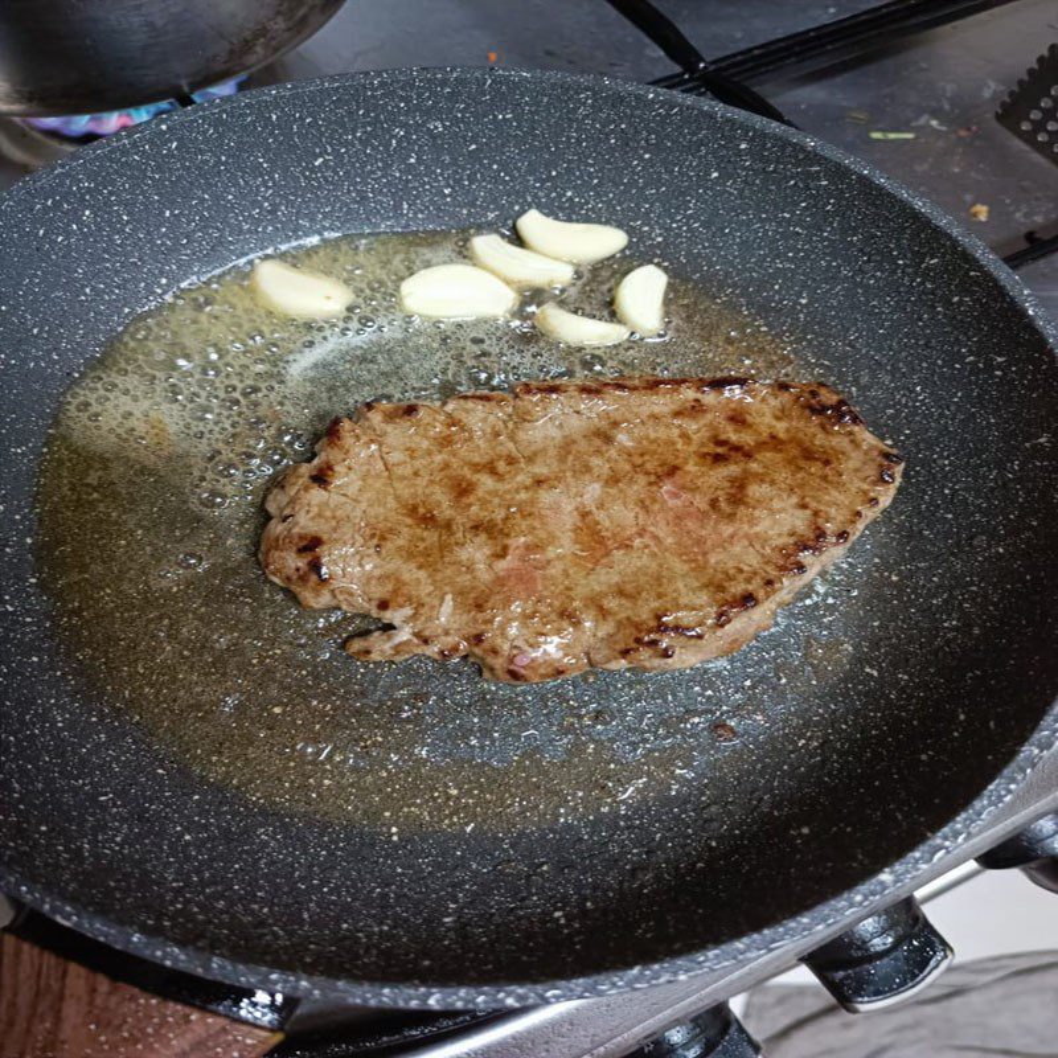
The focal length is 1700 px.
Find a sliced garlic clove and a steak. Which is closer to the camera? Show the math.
Sliced garlic clove: at (456, 294), depth ≈ 48.0 cm
Steak: at (578, 521), depth ≈ 42.3 cm
Comparison: 42.3 < 48.0
Closer to the camera: steak
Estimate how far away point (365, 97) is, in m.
0.49
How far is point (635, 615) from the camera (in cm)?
41.1
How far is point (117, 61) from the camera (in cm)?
47.5
